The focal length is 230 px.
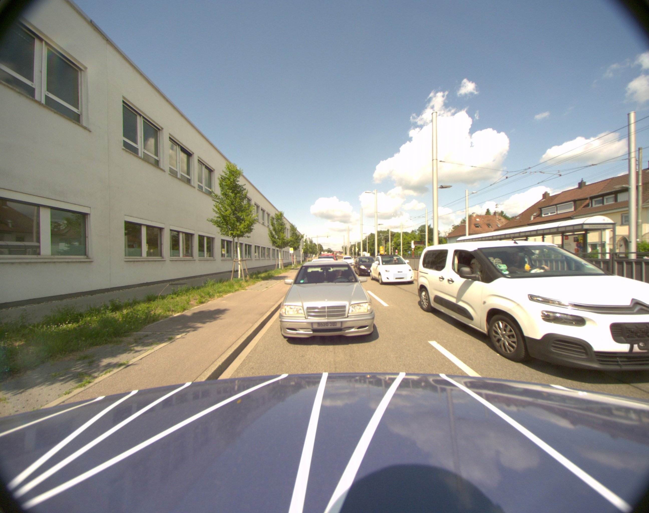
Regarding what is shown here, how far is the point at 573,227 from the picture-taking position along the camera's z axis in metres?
13.6

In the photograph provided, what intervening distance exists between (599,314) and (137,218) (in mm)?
14072

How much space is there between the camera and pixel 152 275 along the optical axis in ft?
36.4

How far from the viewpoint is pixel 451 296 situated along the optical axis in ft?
14.8

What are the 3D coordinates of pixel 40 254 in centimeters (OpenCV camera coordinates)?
(-863, -14, 690)

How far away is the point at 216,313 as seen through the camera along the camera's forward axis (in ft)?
20.6

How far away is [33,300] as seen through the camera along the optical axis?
6592 millimetres

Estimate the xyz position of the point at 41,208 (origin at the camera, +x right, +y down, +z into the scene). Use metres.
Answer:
(-8.48, -1.52, 6.80)

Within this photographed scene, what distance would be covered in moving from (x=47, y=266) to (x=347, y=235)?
64.1 meters

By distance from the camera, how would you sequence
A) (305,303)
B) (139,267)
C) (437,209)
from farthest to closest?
(437,209) > (139,267) > (305,303)

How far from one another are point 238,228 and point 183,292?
392 cm

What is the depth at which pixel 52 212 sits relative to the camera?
711 cm

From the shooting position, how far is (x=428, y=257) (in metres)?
5.64

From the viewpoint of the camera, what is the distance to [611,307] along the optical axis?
2.65 metres

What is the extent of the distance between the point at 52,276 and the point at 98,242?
1.84m

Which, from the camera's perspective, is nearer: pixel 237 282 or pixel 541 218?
pixel 237 282

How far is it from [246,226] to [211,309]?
6243mm

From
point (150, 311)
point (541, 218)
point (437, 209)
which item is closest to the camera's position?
point (150, 311)

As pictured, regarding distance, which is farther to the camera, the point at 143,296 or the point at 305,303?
the point at 143,296

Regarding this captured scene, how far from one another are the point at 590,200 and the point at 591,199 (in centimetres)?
15

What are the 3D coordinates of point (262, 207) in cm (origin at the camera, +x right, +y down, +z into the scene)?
(-842, -693, 3037)

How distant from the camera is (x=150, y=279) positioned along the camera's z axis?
10930 millimetres

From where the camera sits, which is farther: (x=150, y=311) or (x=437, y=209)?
(x=437, y=209)
